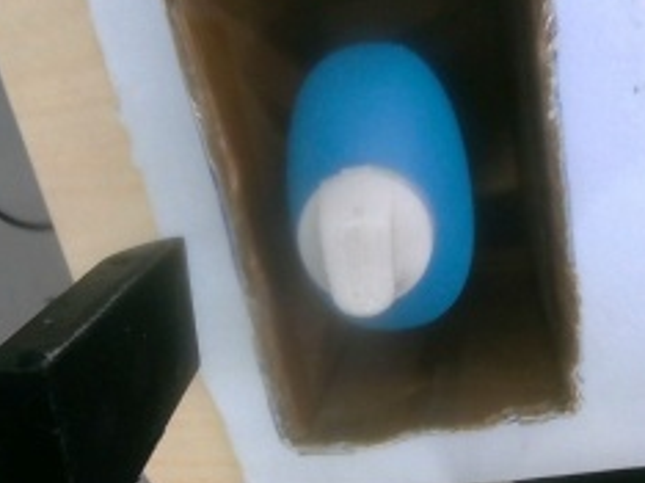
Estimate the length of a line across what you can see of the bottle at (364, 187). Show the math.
Real span ~ 4.9 cm
Opposite edges: (291, 196), (466, 176)
Apparent span = sqrt((466 - 291)**2 + (196 - 176)**2) = 176 px
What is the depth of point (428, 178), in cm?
15.5
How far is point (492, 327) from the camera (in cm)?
25.1
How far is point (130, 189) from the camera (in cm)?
37.6
